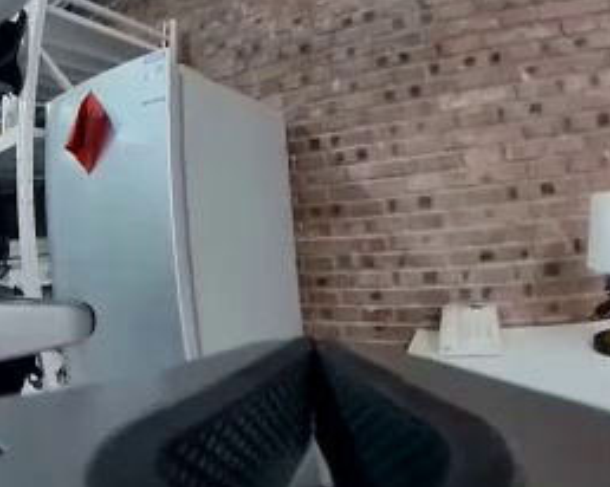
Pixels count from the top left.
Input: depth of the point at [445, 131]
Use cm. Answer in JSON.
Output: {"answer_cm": 101.5}
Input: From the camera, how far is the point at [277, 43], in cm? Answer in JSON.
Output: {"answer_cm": 120.9}
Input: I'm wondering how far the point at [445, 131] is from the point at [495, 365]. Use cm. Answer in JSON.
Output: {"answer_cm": 67.7}
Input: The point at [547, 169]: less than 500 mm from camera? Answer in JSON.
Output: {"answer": false}
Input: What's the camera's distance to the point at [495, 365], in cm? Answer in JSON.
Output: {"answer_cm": 82.7}
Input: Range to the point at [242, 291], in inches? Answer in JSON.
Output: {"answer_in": 36.6}
